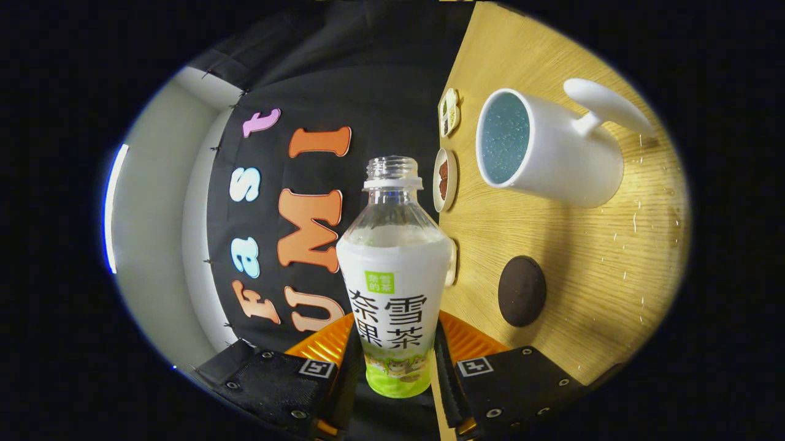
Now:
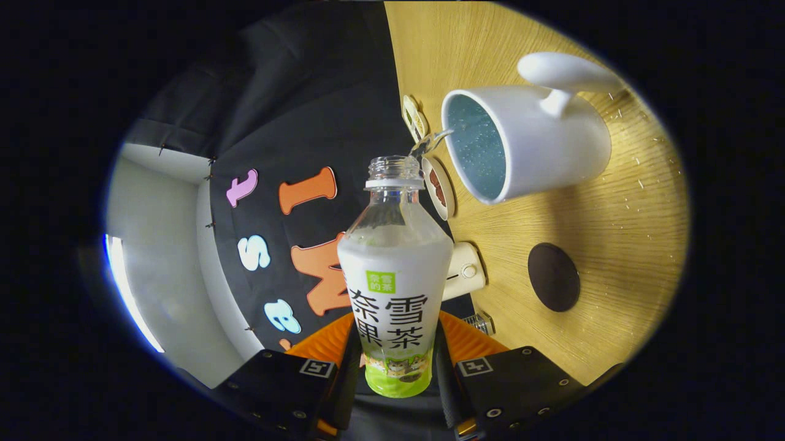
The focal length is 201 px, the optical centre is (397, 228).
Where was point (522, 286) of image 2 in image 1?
[487, 293]
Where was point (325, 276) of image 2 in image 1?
[304, 227]
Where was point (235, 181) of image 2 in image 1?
[257, 115]
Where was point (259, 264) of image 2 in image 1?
[245, 197]
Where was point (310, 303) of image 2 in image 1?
[278, 249]
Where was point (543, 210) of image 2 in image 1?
[536, 225]
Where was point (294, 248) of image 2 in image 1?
[285, 191]
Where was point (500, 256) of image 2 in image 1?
[477, 260]
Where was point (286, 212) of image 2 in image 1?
[291, 155]
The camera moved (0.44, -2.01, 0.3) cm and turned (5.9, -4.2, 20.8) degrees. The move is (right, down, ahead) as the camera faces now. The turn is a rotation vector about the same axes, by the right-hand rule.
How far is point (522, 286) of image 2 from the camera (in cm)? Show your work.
Same point in image 1: (487, 293)
Lens distortion: too large to triangulate
Estimated depth ≈ 26.1 cm
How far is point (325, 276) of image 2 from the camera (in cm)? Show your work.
Same point in image 1: (304, 227)
Lens distortion: too large to triangulate
Estimated depth ≈ 74.8 cm
